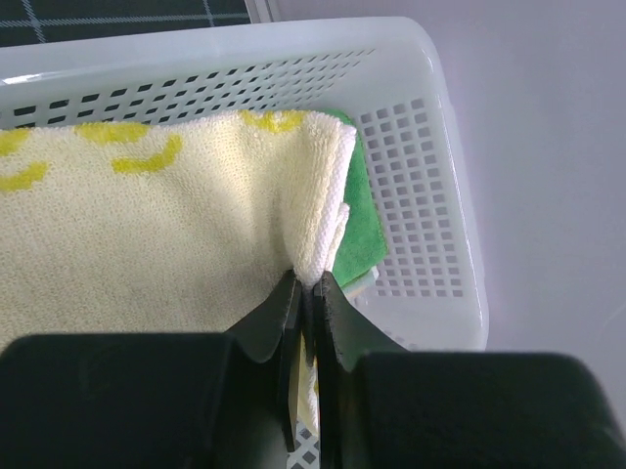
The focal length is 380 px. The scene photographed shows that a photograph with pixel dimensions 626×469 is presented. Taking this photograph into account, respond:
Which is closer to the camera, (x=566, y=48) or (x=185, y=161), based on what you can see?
(x=185, y=161)

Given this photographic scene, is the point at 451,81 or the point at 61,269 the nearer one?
the point at 61,269

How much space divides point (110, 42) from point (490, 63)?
22.5 centimetres

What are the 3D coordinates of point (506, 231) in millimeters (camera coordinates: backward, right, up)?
(-289, 145, 2)

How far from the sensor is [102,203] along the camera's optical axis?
13.7 cm

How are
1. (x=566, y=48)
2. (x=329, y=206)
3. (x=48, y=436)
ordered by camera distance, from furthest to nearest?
(x=566, y=48)
(x=329, y=206)
(x=48, y=436)

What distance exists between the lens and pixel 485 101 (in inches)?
10.25

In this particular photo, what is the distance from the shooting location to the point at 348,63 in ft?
0.80

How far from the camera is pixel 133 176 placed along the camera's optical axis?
13.9 cm

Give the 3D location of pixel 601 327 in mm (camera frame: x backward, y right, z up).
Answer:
(-269, 203, -67)

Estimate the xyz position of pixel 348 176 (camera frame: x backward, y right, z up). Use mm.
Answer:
(-288, 26, 43)

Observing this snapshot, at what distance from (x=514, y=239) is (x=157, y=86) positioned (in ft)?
0.85

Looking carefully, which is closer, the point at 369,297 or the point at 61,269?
the point at 61,269

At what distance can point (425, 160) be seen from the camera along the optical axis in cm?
29.0

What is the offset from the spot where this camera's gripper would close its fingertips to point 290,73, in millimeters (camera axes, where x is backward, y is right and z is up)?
(-67, -11, 109)

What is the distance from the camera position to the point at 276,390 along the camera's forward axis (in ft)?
0.22

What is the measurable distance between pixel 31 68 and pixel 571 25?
0.26m

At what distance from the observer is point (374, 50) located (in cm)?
23.8

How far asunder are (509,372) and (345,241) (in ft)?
0.84

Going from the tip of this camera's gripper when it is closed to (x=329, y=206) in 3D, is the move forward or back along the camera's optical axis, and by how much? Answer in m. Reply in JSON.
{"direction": "back", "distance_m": 0.027}

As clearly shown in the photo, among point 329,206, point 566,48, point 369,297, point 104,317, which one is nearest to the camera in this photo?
point 329,206

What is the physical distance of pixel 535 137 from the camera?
248 millimetres

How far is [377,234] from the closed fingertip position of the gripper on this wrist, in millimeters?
168

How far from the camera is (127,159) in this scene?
13.9cm

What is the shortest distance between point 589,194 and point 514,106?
0.242 feet

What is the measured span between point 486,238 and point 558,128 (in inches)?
3.80

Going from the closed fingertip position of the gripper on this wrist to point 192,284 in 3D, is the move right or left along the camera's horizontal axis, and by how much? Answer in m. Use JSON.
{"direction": "left", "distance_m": 0.045}
